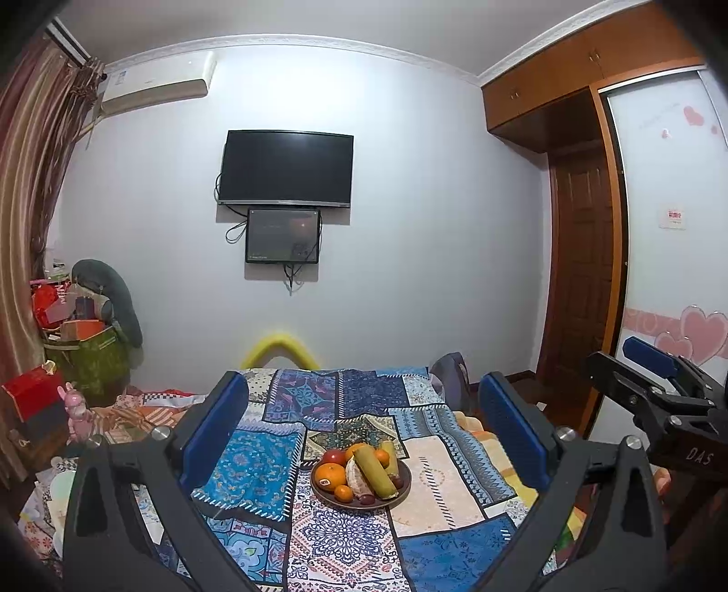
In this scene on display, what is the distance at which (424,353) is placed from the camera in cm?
178.5

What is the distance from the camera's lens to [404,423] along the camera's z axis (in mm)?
682

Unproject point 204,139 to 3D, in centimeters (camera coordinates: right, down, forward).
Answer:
(-91.1, -87.6, 122.5)

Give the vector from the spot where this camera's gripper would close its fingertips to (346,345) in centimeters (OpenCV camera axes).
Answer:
(-10.7, 27.2, 149.6)

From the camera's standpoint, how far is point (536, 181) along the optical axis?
1.899 metres

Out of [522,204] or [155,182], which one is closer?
[155,182]

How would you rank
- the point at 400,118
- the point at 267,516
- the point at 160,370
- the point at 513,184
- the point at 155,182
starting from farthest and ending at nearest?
the point at 513,184, the point at 400,118, the point at 160,370, the point at 155,182, the point at 267,516

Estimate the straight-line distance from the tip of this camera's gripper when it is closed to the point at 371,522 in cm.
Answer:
40.9

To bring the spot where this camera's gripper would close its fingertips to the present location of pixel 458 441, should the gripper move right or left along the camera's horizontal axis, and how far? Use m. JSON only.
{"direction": "right", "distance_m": 0.221}

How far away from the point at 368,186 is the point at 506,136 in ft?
4.093

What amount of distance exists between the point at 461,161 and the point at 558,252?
42.27 inches

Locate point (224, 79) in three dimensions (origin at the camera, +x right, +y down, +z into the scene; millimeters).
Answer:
(-860, -1315, 1175)

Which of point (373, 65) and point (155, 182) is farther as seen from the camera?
point (373, 65)

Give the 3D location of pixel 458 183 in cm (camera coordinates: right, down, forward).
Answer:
(61.8, -72.8, 168.8)

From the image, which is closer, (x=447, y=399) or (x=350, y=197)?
(x=350, y=197)

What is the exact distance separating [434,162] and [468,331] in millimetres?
1169

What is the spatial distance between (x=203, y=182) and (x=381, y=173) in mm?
1028

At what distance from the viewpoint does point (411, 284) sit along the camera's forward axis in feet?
5.525

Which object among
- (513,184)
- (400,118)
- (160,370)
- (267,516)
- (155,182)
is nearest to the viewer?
(267,516)

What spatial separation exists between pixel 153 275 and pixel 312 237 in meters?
0.954

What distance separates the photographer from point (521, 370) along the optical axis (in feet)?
6.954

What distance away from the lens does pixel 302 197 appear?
4.513ft

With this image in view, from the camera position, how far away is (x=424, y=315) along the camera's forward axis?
174.1cm

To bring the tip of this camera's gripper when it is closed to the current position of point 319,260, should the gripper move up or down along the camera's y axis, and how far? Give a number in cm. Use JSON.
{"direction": "up", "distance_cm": 21.5}

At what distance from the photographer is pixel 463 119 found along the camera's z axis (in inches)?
64.54

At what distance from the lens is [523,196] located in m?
1.867

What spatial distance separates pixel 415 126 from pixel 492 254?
102.0 centimetres
